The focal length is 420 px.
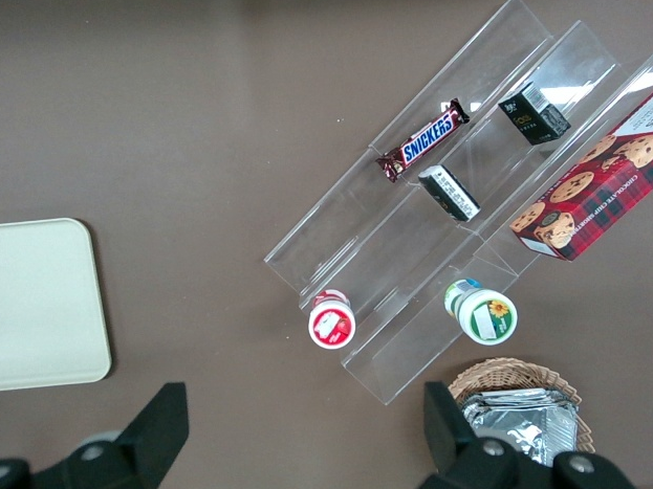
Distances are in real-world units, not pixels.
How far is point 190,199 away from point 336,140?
0.231 meters

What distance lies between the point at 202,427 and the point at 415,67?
24.69 inches

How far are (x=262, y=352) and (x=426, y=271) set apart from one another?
0.907ft

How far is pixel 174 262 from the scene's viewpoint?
62.4 centimetres

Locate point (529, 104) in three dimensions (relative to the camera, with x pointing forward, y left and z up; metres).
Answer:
(0.445, -0.219, 0.151)

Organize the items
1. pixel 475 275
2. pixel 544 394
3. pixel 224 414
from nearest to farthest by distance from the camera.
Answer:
pixel 475 275
pixel 544 394
pixel 224 414

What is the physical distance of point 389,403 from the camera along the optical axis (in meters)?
0.627

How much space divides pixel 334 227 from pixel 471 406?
1.045 ft

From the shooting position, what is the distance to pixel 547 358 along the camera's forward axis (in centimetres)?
64.0

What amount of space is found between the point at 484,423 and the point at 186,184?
1.817 ft

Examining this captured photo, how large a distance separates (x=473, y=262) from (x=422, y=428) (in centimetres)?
31.0

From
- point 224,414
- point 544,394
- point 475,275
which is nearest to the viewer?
point 475,275

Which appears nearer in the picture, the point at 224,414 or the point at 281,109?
the point at 281,109

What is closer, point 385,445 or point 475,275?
point 475,275

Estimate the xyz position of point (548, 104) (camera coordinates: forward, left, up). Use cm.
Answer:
(44.8, -24.1, 15.2)

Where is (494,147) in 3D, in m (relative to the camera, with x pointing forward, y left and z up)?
(0.594, -0.241, 0.140)

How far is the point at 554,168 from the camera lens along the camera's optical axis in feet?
1.592

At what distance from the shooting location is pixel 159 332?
2.092ft

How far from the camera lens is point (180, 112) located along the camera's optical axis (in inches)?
23.52

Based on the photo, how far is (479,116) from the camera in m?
0.573

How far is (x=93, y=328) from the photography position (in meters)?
0.633

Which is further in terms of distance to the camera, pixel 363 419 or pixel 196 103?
pixel 363 419

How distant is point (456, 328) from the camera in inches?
21.51
